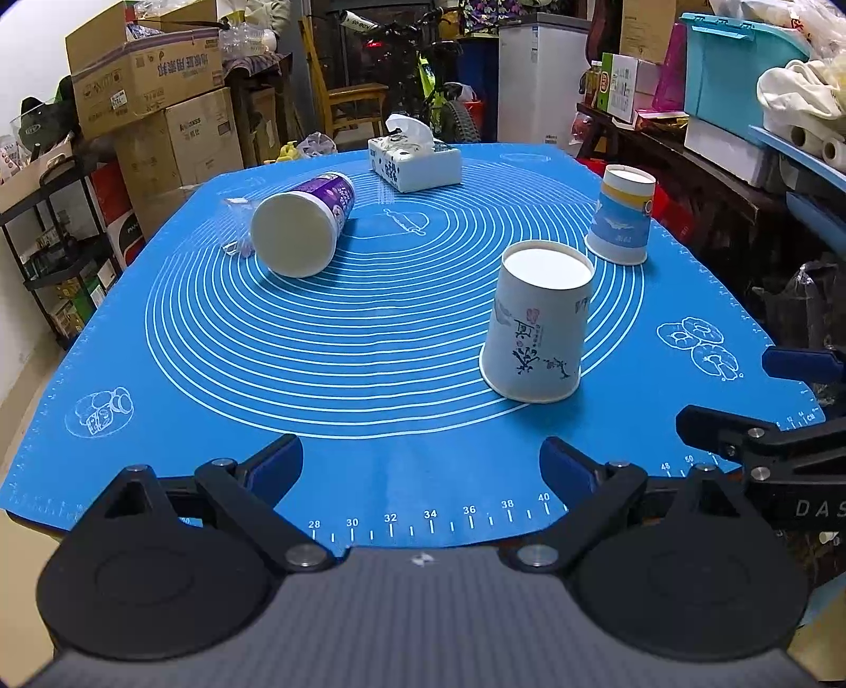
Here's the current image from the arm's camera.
At a constant speed, which of the bicycle at (412,65) or the white printed cup at (530,359) would the camera reach sooner if heading straight for it? Return JSON.
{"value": "the white printed cup"}
If the image were displayed upside down on a monitor, which of the bicycle at (412,65) or the white printed cup at (530,359) would a viewer see further up the screen? Return JSON.
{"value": "the white printed cup"}
